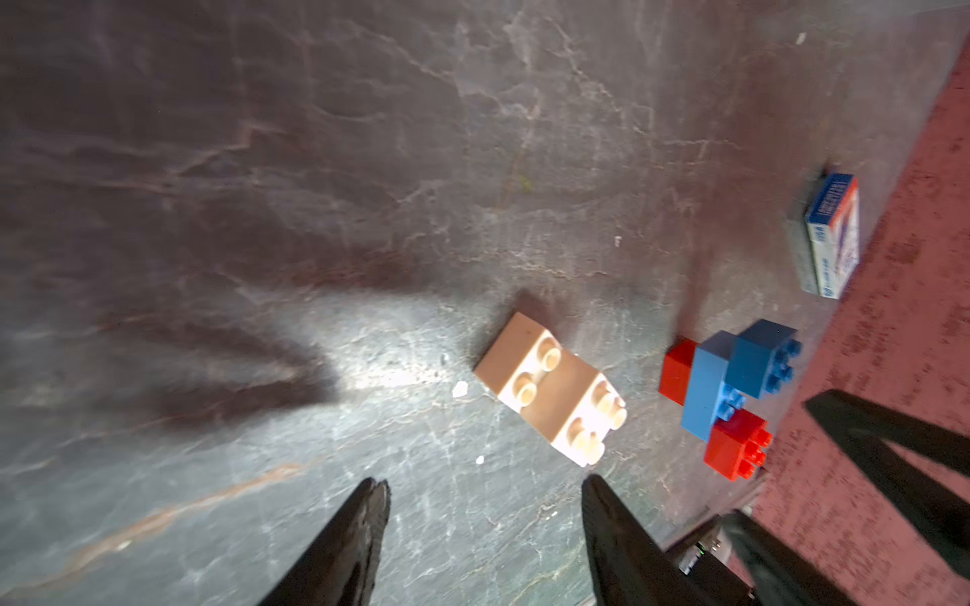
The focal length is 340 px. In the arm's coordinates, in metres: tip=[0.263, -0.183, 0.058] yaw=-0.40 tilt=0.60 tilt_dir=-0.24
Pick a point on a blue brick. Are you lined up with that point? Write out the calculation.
Blue brick: at (712, 402)
Where the gripper would land, going straight down: (413, 400)
Error right in the picture: about 0.185 m
Error up in the picture: about -0.055 m
Picture right, in the arm's axes = (cos(yaw), sin(yaw)) = (cos(-0.40), sin(-0.40)) = (0.921, -0.389)
Picture up, in the arm's axes = (-sin(yaw), cos(yaw)) = (0.389, 0.921)
Move = error right * picture right + error up * picture up = 0.185 * (0.921, -0.389) + (-0.055) * (0.389, 0.921) = (0.149, -0.123) m
Goal = tip + move = (0.263, -0.183) + (0.149, -0.123) = (0.412, -0.306) m
Distance to move = sqrt(0.149^2 + (-0.123)^2) = 0.193 m
Lined up (within 0.02 m)? 0.193 >= 0.02, so no
